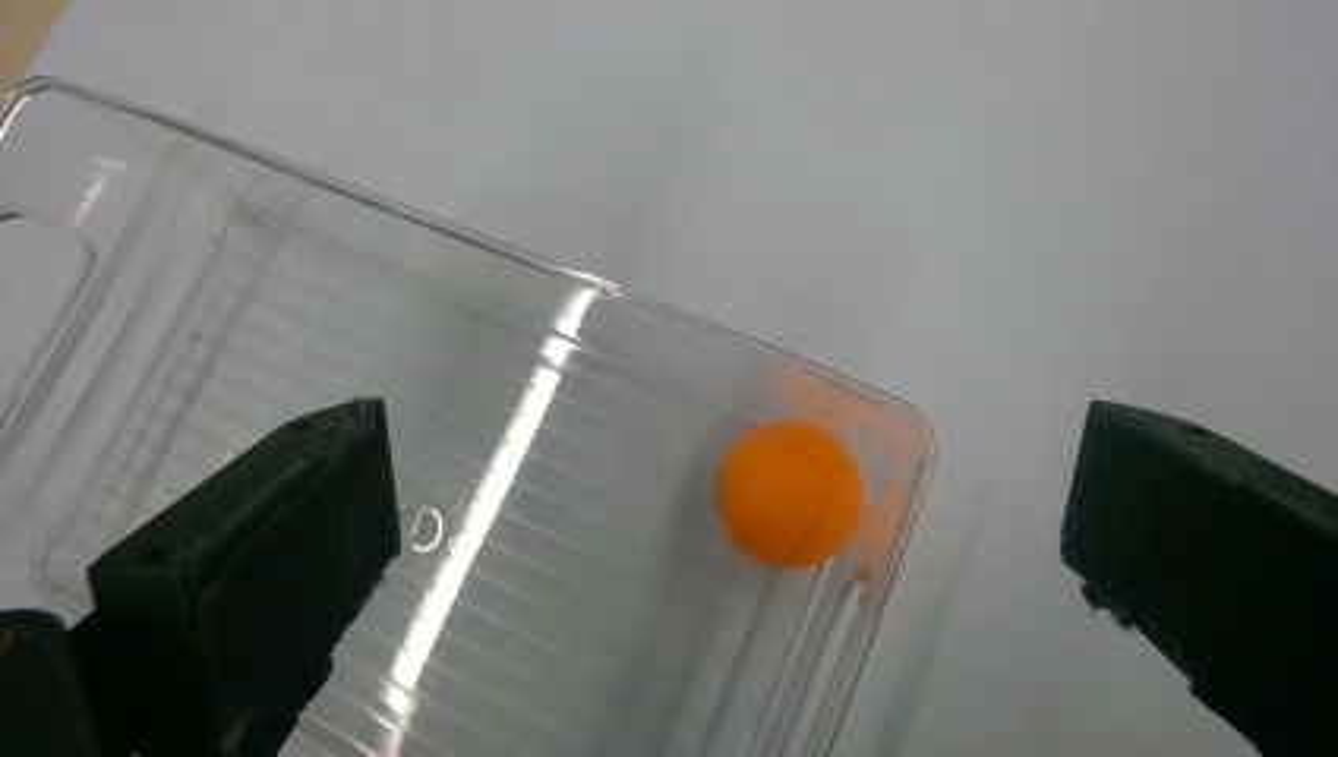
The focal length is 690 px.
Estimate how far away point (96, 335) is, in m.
0.262
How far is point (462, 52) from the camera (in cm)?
26.6
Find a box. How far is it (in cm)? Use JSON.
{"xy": [313, 380], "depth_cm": 24.4}
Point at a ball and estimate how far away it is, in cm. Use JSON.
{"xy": [790, 490], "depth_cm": 17.6}
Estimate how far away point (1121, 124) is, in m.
0.227
